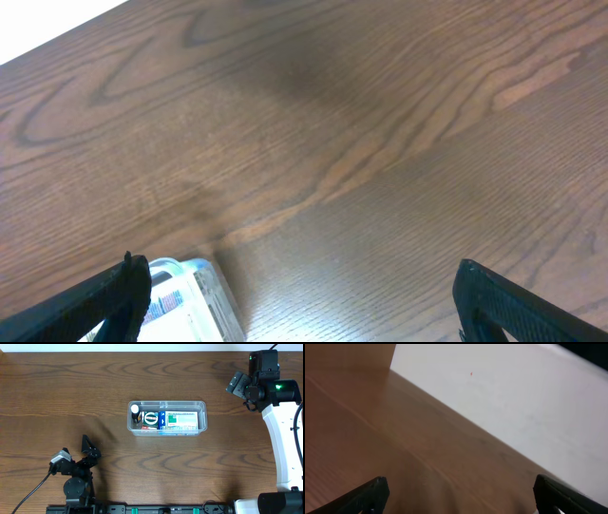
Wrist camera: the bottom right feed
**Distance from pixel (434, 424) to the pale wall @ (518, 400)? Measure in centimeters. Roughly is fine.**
31 centimetres.

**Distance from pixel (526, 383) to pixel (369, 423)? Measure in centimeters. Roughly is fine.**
50 centimetres.

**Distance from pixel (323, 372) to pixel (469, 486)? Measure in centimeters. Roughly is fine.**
53 centimetres.

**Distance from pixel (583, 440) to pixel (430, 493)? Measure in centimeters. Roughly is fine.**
54 centimetres.

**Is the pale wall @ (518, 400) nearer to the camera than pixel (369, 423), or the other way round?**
Pixel (369, 423).

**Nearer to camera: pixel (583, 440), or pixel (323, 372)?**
Pixel (323, 372).

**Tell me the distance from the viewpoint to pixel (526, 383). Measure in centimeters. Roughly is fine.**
52 centimetres.

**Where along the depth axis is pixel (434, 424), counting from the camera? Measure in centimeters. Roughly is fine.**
50 centimetres.

